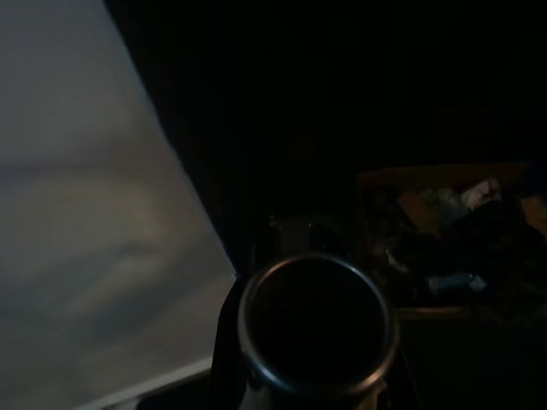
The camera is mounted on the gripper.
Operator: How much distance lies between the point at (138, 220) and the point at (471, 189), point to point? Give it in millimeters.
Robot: 647 mm
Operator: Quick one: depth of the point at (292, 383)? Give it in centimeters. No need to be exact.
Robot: 7 cm
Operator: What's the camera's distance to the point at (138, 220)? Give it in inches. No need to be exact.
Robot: 20 in
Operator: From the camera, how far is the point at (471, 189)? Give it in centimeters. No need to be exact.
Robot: 71 cm
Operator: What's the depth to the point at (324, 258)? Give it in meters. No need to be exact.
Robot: 0.07 m
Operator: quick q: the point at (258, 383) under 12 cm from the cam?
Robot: Yes
